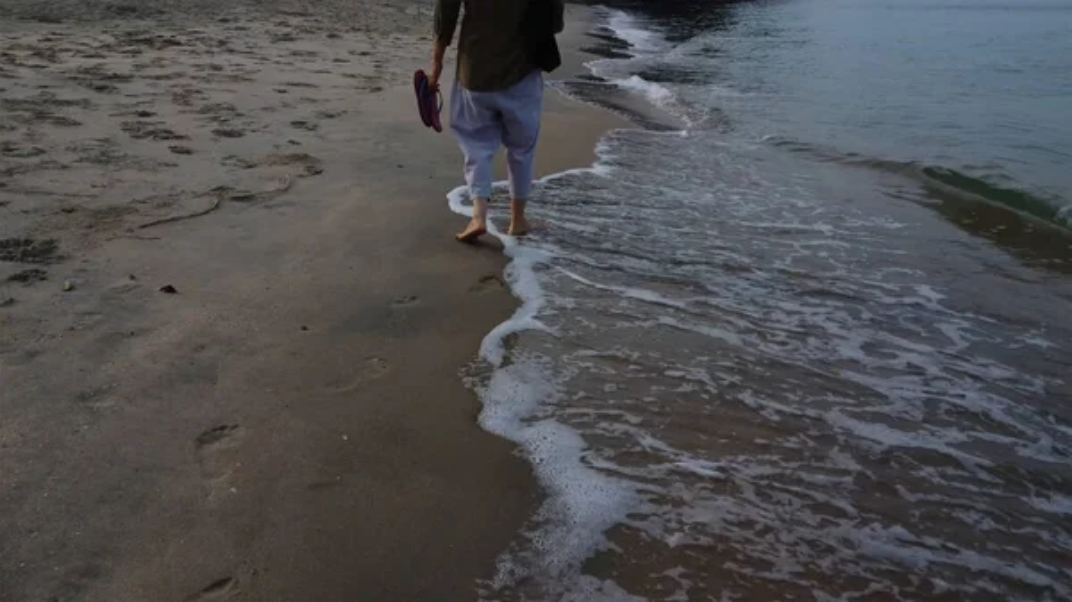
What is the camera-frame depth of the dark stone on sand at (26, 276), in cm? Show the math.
Edges: (6, 279), (47, 273)
Real size across the view ≈ 17.6 cm
Apparent size = √((47 - 6)² + (279 - 273)²) = 41 px
Focal length ≈ 790 px
Distance = focal length · real size / apparent size = 790 · 17.6 / 41 = 339.1 cm
